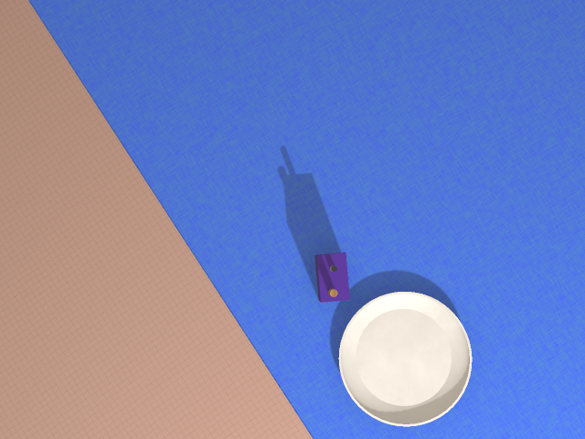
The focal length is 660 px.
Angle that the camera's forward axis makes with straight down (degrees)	5°
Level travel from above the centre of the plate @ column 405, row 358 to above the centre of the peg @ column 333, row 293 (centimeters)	15 centimeters
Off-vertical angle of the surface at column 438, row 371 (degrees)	90°
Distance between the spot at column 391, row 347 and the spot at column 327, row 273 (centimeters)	17 centimeters
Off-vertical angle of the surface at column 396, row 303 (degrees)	62°
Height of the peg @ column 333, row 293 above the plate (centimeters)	4 centimeters
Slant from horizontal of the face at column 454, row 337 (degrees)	28°
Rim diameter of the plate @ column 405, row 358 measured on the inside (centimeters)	19 centimeters
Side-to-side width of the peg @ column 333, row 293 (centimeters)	1 centimeter
